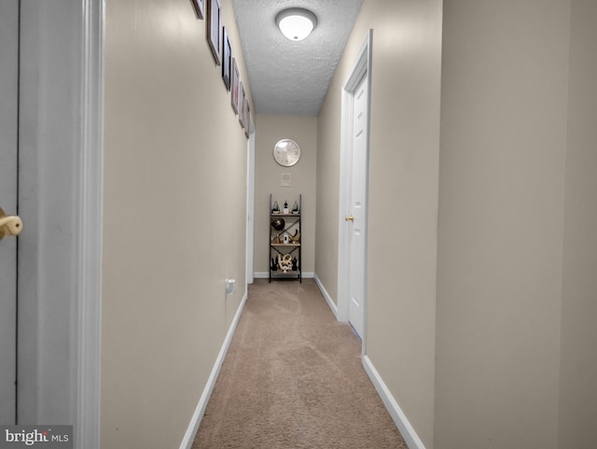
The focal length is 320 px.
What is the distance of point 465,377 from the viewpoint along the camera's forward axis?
1.07m

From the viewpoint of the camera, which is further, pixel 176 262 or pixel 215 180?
pixel 215 180

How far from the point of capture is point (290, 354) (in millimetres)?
2154

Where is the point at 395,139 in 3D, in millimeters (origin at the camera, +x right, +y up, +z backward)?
(471, 410, -1546)

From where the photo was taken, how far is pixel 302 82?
3607mm

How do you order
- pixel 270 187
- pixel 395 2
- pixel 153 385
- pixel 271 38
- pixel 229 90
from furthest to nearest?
pixel 270 187
pixel 271 38
pixel 229 90
pixel 395 2
pixel 153 385

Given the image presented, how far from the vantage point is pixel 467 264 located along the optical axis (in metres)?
1.08

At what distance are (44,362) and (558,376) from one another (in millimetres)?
1232

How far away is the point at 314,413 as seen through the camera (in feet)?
4.95

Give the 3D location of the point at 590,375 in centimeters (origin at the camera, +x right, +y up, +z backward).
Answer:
(76, -40, -84)

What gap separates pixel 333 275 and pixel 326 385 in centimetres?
155

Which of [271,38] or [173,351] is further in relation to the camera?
[271,38]

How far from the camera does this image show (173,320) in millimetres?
1068

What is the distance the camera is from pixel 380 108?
180 cm

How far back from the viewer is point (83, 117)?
55cm

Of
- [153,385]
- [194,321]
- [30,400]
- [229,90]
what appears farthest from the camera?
[229,90]

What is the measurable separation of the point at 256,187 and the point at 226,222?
106 inches

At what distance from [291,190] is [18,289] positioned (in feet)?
14.1

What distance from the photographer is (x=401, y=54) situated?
1494mm

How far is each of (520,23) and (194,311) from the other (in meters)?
1.50

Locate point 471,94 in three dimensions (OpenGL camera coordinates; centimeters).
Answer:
(57, 43, -106)

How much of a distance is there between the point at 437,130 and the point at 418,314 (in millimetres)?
703

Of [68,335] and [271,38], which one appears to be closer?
[68,335]
